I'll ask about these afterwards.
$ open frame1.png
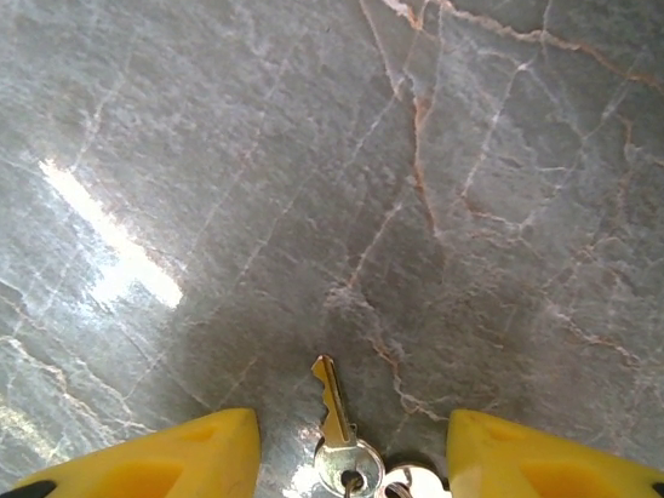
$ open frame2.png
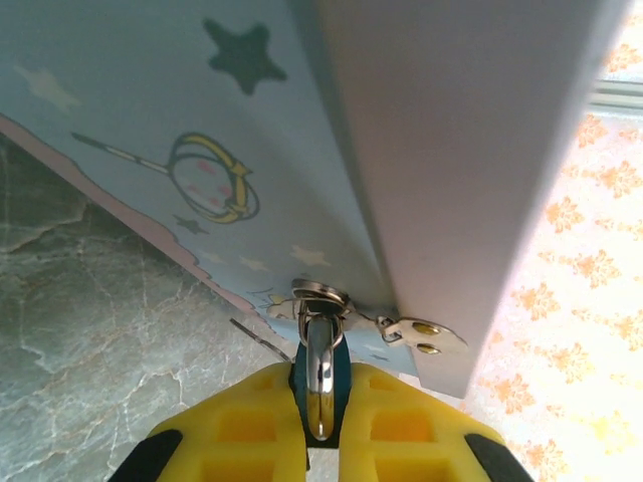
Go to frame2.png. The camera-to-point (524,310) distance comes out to 59.8 centimetres.
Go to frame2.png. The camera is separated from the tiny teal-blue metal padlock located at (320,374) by 6.9 centimetres.
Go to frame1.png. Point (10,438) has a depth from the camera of 9.4 centimetres.
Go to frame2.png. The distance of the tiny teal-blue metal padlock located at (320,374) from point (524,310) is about 62.3 centimetres.
